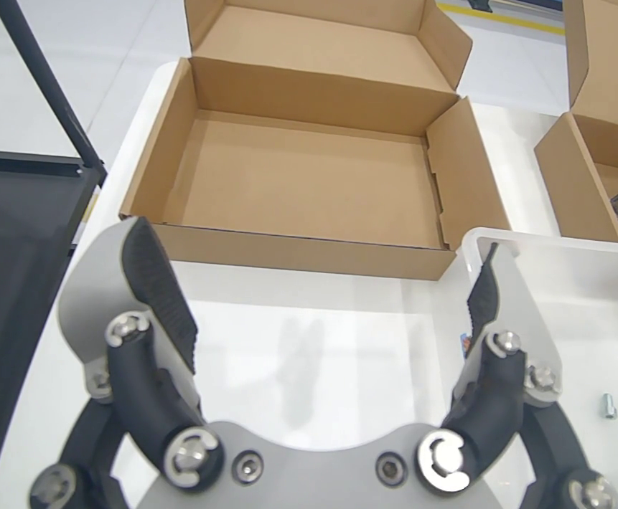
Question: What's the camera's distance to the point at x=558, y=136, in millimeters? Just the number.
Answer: 412

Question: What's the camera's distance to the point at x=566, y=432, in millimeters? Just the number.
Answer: 77

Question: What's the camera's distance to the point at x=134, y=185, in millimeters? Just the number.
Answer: 260

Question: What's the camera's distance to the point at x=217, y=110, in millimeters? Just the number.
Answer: 395

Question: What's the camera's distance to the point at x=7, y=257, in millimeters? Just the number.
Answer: 476

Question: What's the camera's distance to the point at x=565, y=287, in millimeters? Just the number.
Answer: 336

